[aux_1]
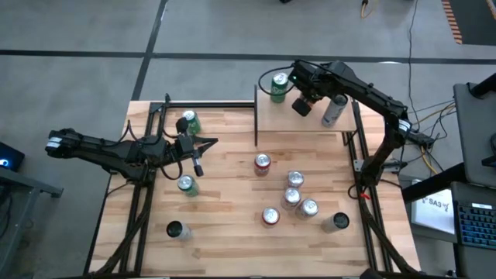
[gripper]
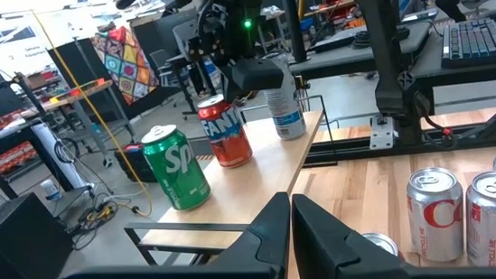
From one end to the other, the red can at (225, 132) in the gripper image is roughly 12.8cm.
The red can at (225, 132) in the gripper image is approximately 6.2cm in width.
